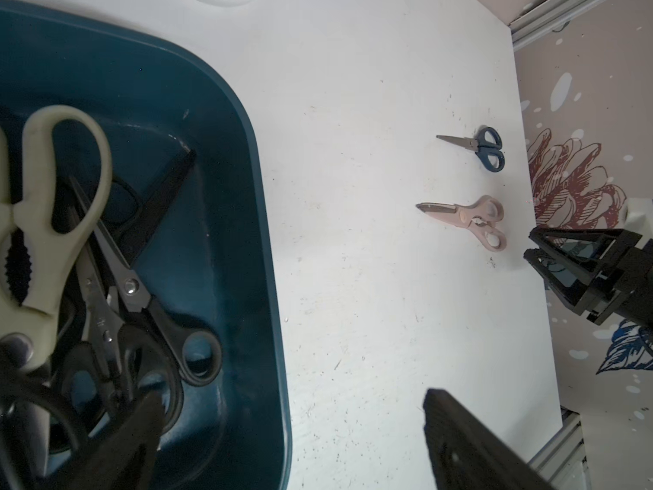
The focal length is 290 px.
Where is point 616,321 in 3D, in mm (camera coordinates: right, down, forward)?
(516, 128, 589)

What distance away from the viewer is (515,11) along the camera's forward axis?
2.084 ft

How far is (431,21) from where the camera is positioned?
0.435 meters

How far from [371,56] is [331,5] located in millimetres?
67

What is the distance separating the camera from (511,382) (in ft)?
1.550

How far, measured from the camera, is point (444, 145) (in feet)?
1.390

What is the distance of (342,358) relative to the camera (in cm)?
27.2

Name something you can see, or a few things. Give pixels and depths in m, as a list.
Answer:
- dark teal storage box (199, 117): 0.170 m

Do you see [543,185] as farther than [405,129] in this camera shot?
Yes

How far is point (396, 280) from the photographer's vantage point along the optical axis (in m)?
0.330

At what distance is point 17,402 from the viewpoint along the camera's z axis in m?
0.117

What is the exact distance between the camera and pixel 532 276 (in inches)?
22.18

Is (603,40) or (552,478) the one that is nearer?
(552,478)

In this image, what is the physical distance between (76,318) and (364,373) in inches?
9.32

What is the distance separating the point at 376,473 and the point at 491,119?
524 mm

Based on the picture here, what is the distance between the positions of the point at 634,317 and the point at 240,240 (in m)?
0.415

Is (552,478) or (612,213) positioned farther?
(612,213)

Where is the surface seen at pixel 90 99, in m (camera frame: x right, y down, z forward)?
(-0.134, -0.077, 0.148)
